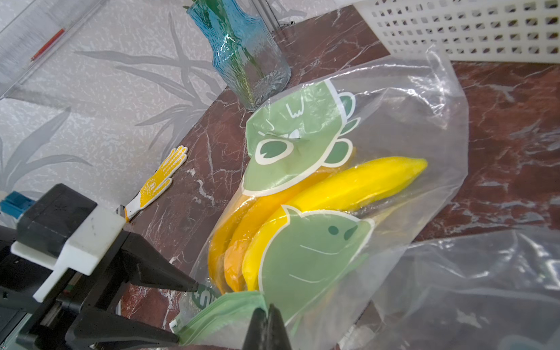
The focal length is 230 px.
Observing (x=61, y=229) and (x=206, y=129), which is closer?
(x=61, y=229)

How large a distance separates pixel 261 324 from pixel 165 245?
378mm

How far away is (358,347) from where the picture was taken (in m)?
0.163

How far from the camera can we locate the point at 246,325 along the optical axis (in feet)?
0.536

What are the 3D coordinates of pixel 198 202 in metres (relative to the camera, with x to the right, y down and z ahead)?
(-0.153, 0.047, 0.411)

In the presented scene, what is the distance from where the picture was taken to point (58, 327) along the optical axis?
6.23 inches

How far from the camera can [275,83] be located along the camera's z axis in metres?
0.458

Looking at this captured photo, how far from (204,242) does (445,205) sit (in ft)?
0.967

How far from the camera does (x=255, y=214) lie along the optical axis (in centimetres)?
23.3

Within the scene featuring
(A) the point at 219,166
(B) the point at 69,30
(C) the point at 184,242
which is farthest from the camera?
(B) the point at 69,30

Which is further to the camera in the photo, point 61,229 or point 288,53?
point 288,53

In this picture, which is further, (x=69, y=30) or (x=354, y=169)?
(x=69, y=30)

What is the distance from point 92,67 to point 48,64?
3.44 inches

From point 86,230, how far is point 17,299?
109mm

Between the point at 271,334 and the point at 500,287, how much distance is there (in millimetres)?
154

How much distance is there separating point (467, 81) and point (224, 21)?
14.44 inches

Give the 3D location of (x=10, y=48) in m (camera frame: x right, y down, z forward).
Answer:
(-0.584, -0.257, 0.466)

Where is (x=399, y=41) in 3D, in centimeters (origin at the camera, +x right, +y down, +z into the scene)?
(13.2, -13.9, 27.3)

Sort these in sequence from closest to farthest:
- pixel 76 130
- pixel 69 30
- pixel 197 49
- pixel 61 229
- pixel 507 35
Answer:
pixel 61 229 → pixel 507 35 → pixel 69 30 → pixel 76 130 → pixel 197 49

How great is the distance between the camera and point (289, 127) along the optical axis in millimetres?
252

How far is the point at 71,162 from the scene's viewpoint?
58.7 centimetres

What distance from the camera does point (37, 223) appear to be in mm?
125

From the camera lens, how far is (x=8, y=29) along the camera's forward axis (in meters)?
0.467
